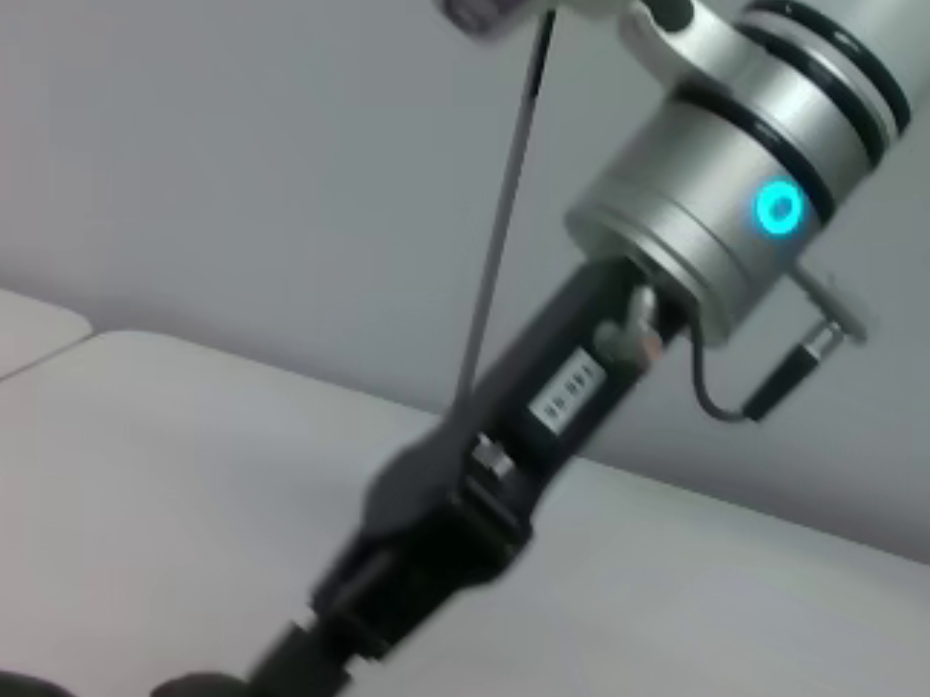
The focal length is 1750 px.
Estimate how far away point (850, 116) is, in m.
0.489
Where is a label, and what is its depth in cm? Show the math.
Location: (580, 375)
Edges: (541, 423), (595, 360)
Size in the image = sqrt((595 - 541)^2 + (423 - 360)^2) = 83 px
Physical size ≈ 2.2 cm
Distance from the camera = focal length * physical size / size in the image = 1750 * 2.2 / 83 = 46.4 cm
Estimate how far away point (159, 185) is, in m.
0.837
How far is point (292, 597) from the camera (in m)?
0.614
